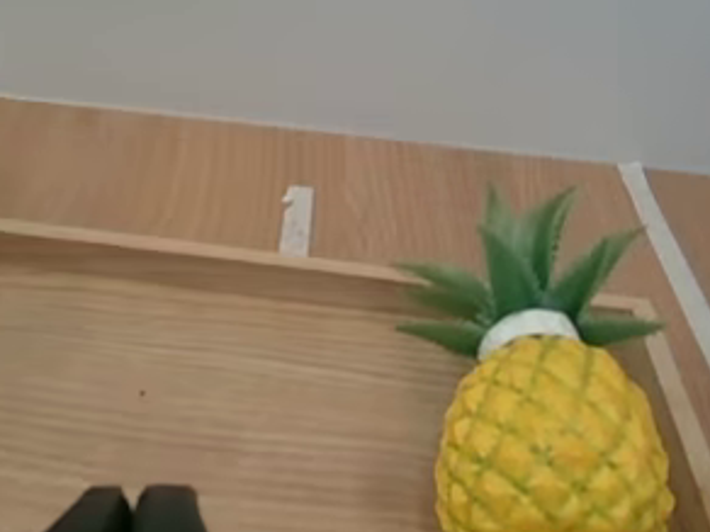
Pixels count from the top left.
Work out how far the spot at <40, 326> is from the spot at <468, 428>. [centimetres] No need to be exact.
16 cm
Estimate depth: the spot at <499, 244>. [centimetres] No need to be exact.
29 cm
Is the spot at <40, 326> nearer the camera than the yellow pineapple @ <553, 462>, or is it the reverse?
the yellow pineapple @ <553, 462>
